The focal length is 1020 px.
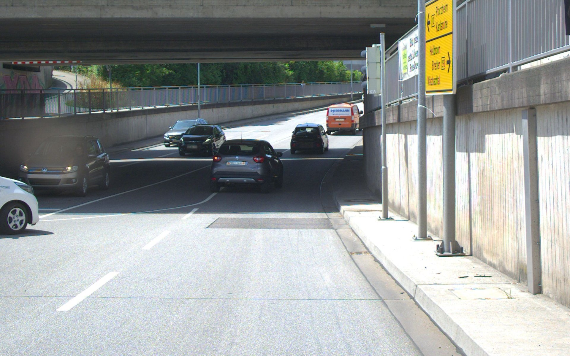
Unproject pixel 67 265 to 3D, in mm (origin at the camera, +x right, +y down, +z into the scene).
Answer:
(-2880, 1215, 13583)

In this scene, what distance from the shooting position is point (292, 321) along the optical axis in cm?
935

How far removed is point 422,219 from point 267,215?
5.15m

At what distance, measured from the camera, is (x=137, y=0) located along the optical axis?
89.4 ft

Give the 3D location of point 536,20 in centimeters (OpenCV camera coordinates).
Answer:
(250, -151, 1003)

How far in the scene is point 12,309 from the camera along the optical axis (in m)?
9.91

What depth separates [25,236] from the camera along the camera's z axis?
17663mm

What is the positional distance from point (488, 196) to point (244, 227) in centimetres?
806

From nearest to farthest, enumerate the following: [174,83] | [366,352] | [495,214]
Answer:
[366,352]
[495,214]
[174,83]

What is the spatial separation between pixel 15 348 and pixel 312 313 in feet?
9.75

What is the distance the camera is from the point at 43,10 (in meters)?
26.9

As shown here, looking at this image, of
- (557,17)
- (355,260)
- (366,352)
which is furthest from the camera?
(355,260)

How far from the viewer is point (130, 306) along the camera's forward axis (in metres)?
10.2

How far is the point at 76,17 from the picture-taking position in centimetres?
2707

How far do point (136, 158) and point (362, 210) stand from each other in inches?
1048

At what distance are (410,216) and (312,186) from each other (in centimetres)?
1253

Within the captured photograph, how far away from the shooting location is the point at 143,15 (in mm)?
27333

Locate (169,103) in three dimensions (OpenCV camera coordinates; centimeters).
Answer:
(-720, -449, 6450)

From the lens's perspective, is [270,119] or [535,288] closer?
[535,288]

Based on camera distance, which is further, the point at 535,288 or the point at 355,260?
the point at 355,260

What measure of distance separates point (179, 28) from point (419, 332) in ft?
78.9

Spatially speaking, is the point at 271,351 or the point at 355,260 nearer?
the point at 271,351

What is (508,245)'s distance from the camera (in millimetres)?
11345
